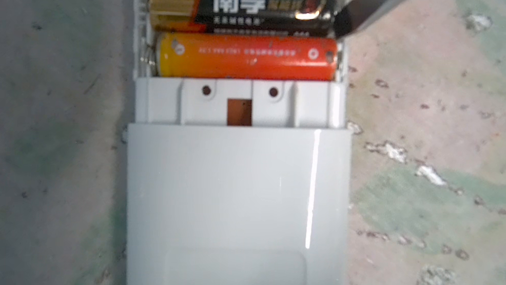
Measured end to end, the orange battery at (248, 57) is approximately 4 centimeters.
